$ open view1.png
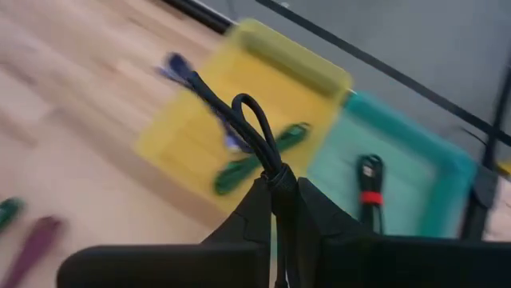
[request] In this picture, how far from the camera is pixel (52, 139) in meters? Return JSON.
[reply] {"value_m": 0.35}
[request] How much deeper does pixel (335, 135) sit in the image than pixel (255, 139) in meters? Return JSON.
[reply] {"value_m": 0.30}
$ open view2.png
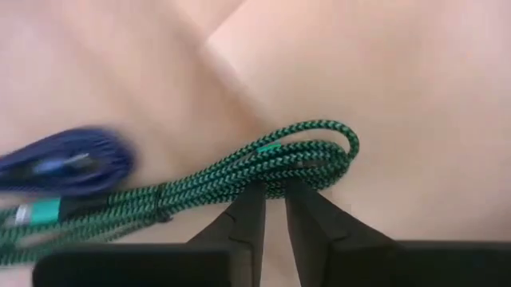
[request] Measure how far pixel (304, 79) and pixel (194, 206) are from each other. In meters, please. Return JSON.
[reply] {"value_m": 0.07}
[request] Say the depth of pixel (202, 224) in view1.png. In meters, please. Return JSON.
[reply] {"value_m": 0.34}
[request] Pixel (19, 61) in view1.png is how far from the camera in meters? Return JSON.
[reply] {"value_m": 0.39}
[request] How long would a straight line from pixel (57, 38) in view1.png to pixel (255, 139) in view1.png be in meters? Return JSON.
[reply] {"value_m": 0.47}
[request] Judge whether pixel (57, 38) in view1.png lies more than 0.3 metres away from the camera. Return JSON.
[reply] {"value": true}
